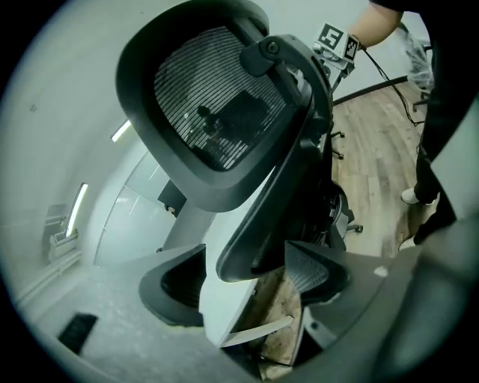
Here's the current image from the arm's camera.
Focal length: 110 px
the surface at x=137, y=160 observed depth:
2.1 meters
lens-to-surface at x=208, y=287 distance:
0.5 meters
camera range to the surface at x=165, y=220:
2.4 meters
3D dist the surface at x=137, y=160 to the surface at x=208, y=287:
3.1 meters
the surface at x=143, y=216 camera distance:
2.1 meters
